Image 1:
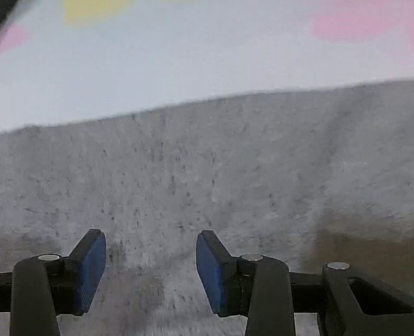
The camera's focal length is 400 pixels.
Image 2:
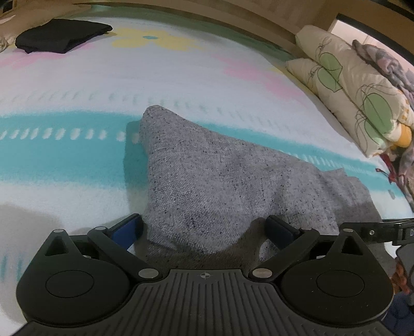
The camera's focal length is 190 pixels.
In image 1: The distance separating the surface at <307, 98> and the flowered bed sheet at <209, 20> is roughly 150 mm.
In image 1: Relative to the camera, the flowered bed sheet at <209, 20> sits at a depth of 408 mm.
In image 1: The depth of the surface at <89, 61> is 375 mm.
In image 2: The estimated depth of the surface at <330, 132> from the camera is 411 mm.
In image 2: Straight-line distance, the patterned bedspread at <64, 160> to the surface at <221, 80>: 323 mm.
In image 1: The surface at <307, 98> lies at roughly 337 mm from the camera.
